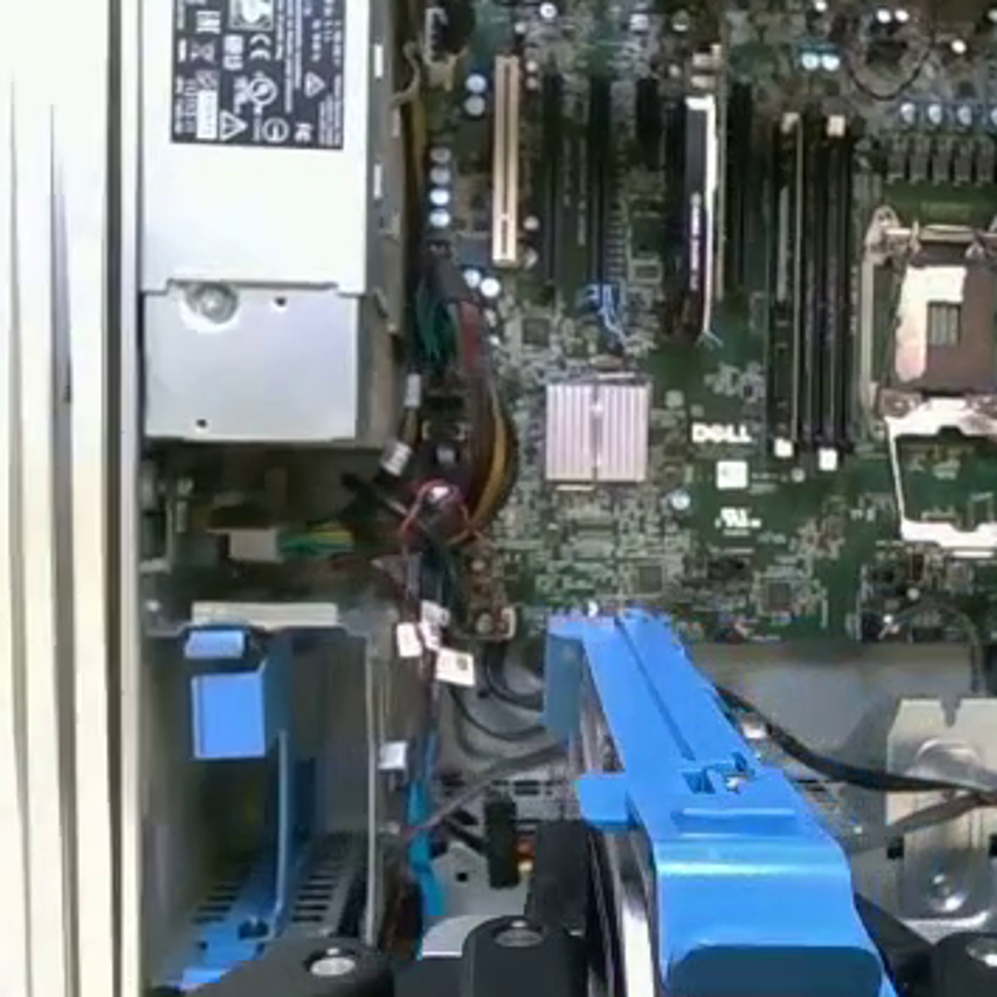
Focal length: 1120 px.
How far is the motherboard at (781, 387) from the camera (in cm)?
49.6
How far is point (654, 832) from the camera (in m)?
0.120
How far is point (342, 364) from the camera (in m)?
0.335
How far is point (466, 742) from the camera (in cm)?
50.0
